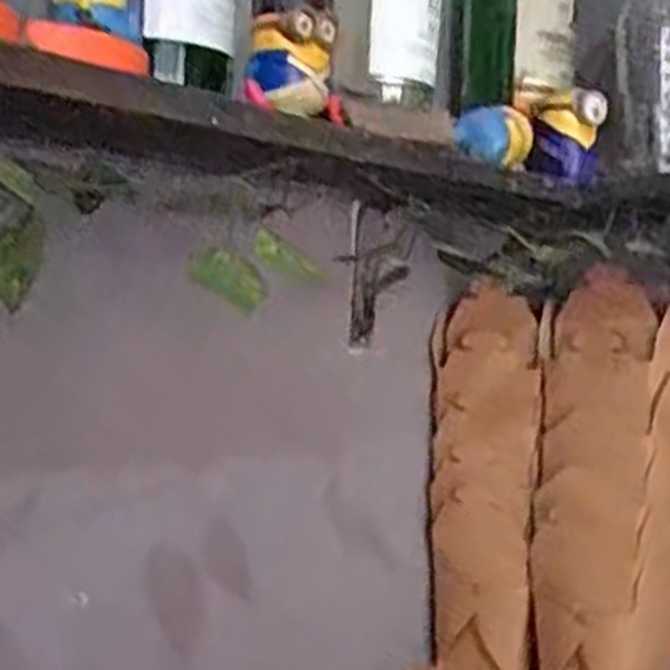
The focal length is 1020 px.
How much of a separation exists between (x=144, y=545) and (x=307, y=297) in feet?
0.627

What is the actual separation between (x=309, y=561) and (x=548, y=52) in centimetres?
40.6

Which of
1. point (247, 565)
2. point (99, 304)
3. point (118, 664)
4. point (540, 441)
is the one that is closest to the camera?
point (99, 304)

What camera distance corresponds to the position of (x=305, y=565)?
2.312 ft

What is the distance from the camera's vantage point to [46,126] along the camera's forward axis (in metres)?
0.419

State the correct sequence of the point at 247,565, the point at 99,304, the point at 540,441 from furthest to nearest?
1. the point at 540,441
2. the point at 247,565
3. the point at 99,304

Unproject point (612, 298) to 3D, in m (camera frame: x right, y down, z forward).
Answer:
(0.194, -0.025, 0.726)

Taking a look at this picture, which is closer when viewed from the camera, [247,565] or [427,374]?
[247,565]

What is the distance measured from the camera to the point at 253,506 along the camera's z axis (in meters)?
0.666

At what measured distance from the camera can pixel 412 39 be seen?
64.9 cm

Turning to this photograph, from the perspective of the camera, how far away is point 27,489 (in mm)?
515

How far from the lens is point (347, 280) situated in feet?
2.314

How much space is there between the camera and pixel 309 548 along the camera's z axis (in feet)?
2.315

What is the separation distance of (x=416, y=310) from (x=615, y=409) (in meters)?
0.158

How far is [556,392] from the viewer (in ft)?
2.433

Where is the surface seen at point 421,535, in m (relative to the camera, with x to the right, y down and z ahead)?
(0.065, 0.151, 0.776)

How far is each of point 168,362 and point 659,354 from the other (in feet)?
1.099

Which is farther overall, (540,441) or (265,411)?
(540,441)

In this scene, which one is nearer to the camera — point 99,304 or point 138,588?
point 99,304

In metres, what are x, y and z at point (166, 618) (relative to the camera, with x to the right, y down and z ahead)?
(-0.103, 0.174, 0.626)

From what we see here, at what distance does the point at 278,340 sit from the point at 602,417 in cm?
23.7

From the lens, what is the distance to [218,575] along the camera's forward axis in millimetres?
652

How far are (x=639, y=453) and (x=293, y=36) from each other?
1.234 feet
